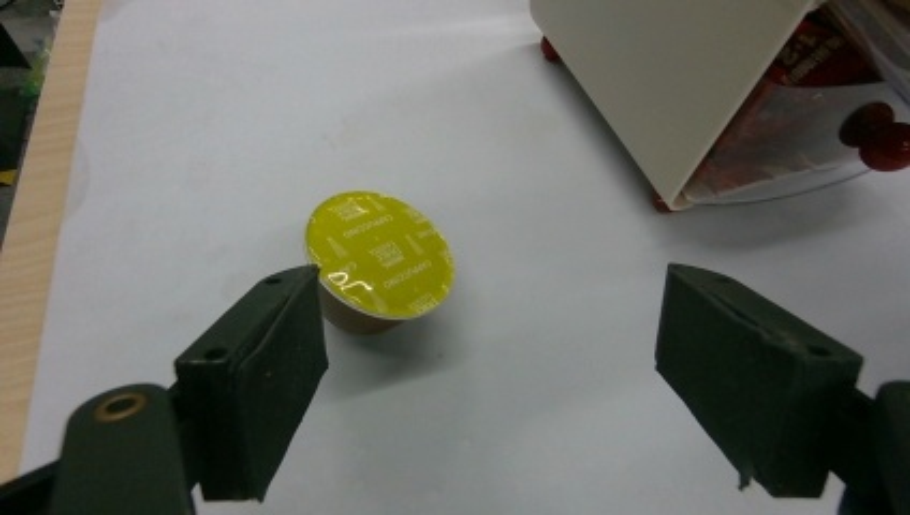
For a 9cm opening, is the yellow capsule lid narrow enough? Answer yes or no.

yes

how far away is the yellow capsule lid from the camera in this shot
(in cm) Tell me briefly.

Depth: 15.5cm.

